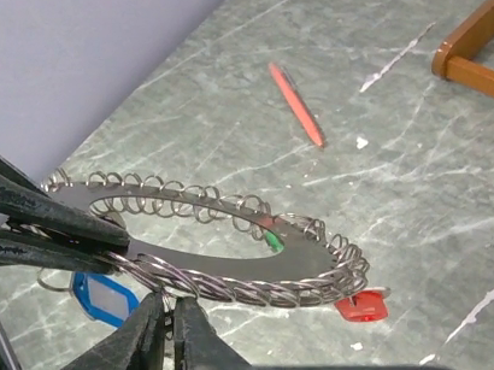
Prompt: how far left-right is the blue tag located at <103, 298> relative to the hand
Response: Left by 1.3 in.

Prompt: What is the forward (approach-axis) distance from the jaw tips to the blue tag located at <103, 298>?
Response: Approximately 1.0 in.

